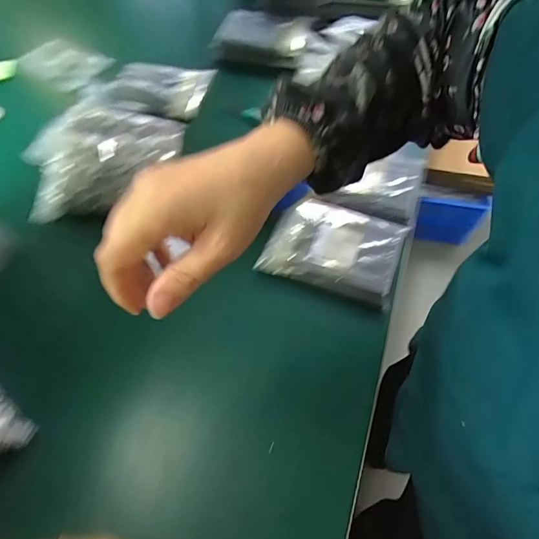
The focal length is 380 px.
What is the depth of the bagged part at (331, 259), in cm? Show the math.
Edges: (272, 230), (397, 268)
True size ≈ 19.0 cm
Size in pixels = √((397 − 272)² + (268 − 230)²) = 131 px
Distance = focal length × true size / size in pixels = 380 × 19.0 / 131 = 55.1 cm
